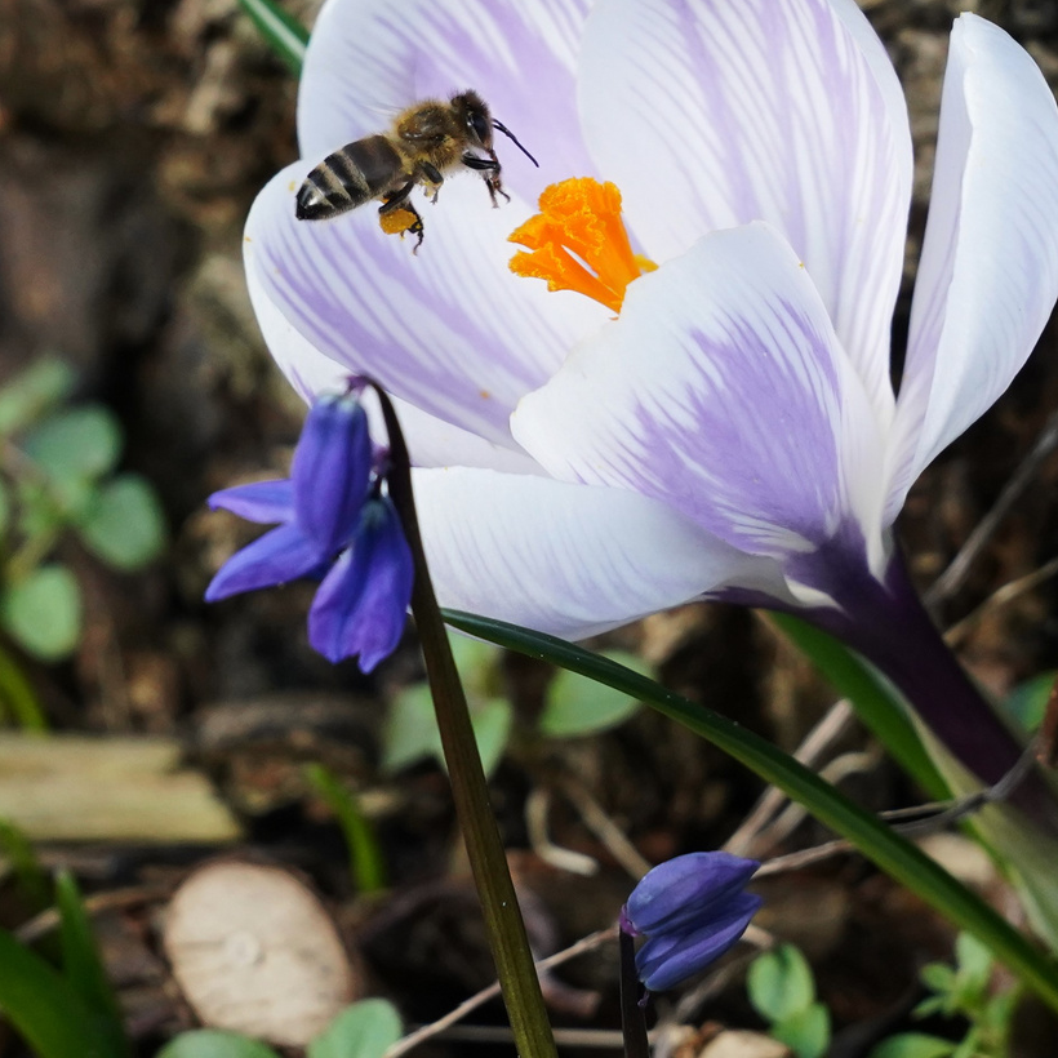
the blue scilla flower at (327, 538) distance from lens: 14.7 cm.
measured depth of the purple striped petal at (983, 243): 16.4 cm.
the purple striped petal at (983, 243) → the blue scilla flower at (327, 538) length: 4.4 cm.
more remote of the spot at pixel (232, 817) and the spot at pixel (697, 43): The spot at pixel (232, 817).
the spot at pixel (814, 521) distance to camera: 17.3 cm.
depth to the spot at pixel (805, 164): 18.9 cm.
